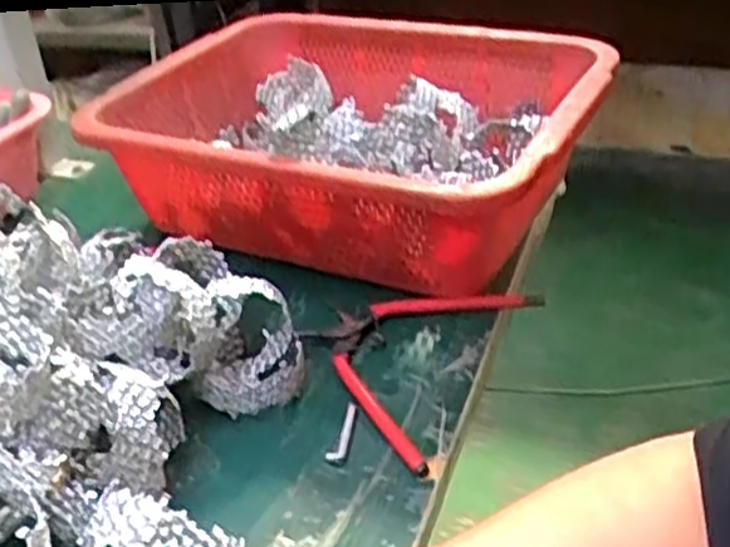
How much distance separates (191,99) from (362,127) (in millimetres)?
188

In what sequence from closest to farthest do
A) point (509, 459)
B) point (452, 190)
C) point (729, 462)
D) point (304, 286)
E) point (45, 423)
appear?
point (729, 462) < point (45, 423) < point (452, 190) < point (304, 286) < point (509, 459)

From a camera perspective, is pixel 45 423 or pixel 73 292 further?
pixel 73 292

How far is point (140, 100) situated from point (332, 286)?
8.11 inches

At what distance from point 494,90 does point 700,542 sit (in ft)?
1.331

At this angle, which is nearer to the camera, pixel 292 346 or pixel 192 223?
pixel 292 346

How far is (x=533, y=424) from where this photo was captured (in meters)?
1.368

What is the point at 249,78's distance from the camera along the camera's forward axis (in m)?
0.720

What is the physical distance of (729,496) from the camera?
1.018ft

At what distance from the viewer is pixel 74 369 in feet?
1.335

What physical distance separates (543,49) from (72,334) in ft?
1.242

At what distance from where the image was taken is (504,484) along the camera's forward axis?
4.105 ft

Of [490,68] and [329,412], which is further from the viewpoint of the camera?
[490,68]

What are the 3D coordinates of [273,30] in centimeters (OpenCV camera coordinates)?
(-7.6, -20.3, 71.1)

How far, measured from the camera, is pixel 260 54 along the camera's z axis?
72.3cm

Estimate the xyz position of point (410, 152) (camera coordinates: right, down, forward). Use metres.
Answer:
(0.028, -0.075, 0.532)

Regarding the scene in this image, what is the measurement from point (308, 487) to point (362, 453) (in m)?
0.033

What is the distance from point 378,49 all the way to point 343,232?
0.215 m

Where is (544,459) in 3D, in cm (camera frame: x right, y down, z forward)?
(27.9, 29.0, 133.2)

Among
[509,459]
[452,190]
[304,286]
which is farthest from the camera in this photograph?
[509,459]

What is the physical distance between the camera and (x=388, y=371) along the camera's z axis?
49.1 centimetres

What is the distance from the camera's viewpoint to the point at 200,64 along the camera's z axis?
0.645 meters

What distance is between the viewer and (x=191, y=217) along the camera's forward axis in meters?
0.589
